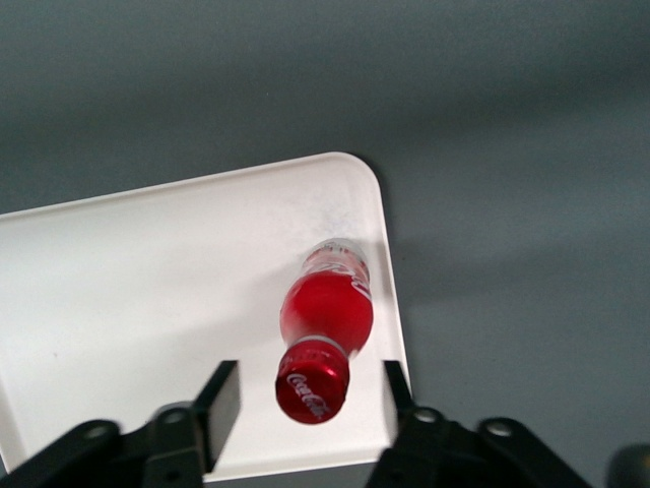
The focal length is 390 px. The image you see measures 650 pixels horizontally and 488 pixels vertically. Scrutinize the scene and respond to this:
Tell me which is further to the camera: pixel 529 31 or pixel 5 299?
pixel 5 299

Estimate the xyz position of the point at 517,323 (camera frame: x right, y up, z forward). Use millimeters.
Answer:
(156, -66, 323)

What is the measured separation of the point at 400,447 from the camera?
0.285 ft

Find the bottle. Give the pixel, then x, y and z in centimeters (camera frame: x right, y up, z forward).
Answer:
(327, 310), at (-0.1, -3.2, 18.8)

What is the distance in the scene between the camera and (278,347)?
1.090 feet

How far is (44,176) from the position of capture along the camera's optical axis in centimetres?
31.6

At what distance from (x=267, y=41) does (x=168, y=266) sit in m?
0.195

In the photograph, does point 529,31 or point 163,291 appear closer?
point 529,31

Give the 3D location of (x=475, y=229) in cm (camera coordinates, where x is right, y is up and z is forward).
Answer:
(11.6, 1.2, 31.1)

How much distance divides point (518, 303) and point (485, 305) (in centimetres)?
2.6

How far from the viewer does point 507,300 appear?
320 mm

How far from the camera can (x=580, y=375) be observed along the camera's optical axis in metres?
0.328

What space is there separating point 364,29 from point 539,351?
0.962ft

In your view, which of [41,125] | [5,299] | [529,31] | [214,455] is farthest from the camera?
[5,299]

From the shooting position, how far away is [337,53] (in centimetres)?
29.2

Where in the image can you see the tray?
(153, 295)

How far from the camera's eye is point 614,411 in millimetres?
333

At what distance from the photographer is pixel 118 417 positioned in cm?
35.0

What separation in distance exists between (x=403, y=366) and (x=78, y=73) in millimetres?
349
